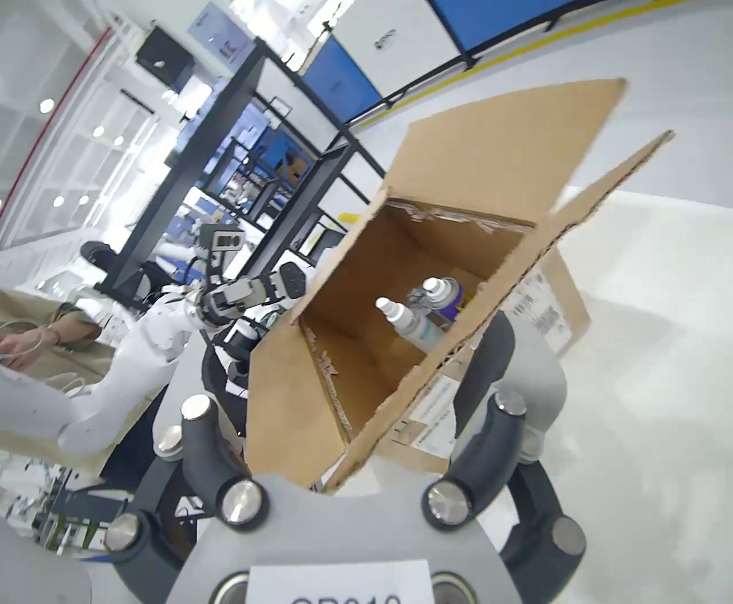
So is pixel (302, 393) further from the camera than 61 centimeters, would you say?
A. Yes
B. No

B. No

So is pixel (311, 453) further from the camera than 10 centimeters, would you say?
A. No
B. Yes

B. Yes

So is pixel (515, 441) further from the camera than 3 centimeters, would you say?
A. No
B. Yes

B. Yes

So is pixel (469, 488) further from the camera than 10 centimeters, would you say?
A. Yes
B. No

B. No

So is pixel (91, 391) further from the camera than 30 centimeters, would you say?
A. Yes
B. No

A. Yes

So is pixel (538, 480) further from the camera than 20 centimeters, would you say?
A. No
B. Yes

A. No

